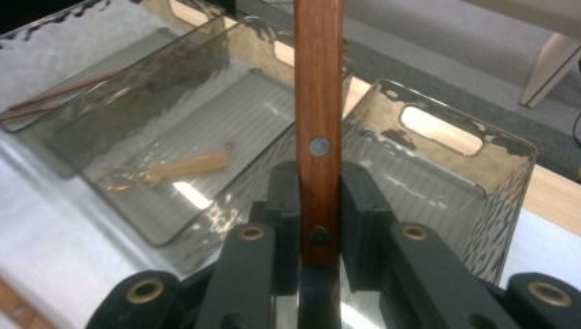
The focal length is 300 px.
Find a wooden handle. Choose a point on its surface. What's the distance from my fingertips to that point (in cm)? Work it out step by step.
Where the fingertips would meet: at (313, 182), depth ~ 11.2 cm
Wooden handle: at (210, 161), depth ~ 31.1 cm
Ahead = object depth - fingertip depth = 31.1 - 11.2 = 19.9 cm
Right of the fingertips ~ -9.2 cm
Down from the fingertips ~ -1.0 cm
Distance = sqrt(ahead**2 + right**2 + down**2) = sqrt(19.9**2 + (-9.2)**2 + (-1.0)**2) = 21.9 cm
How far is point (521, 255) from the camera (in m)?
0.281
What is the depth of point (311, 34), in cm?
8.2
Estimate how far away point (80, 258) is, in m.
0.266
